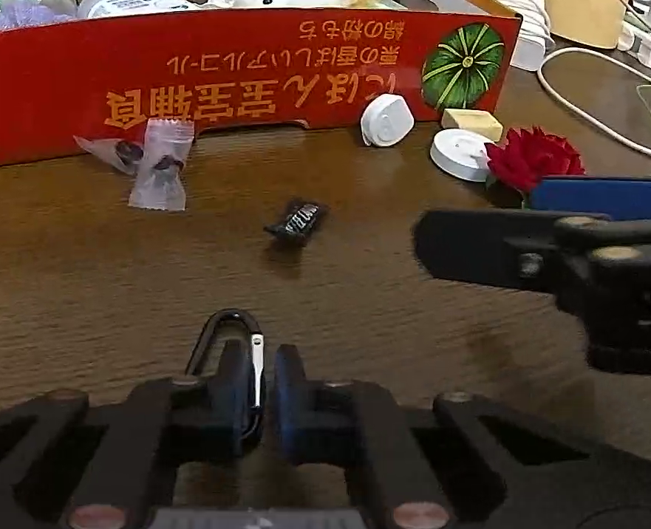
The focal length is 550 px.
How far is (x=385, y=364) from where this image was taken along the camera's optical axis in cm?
18.5

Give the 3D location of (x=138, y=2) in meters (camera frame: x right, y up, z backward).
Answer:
(-0.114, 0.163, -0.303)

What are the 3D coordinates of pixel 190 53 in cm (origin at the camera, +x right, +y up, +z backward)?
(-6.0, 9.5, -23.2)

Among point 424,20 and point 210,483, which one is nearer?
point 210,483

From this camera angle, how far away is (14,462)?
66mm

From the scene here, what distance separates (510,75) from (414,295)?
283 mm

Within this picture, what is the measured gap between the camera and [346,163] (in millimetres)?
274

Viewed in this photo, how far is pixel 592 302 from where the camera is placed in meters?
0.098

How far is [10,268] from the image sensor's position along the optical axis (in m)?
0.188

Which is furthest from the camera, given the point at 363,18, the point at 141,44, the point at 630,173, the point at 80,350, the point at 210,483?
the point at 630,173

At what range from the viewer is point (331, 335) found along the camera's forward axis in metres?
0.192

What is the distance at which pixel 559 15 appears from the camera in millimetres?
517

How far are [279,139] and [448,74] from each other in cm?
10.6

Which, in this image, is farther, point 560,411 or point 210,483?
point 560,411

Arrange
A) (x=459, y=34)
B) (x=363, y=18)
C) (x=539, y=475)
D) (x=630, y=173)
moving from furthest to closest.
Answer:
(x=630, y=173) → (x=459, y=34) → (x=363, y=18) → (x=539, y=475)

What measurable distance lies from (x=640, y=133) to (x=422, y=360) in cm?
31.4

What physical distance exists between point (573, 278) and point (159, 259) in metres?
0.151

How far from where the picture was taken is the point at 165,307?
0.616ft

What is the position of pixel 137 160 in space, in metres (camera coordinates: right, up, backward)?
(-0.086, 0.047, -0.240)

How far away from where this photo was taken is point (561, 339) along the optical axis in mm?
205

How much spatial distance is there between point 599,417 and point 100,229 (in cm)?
20.7

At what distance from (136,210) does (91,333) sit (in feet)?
0.222

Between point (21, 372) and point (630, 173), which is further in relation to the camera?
point (630, 173)
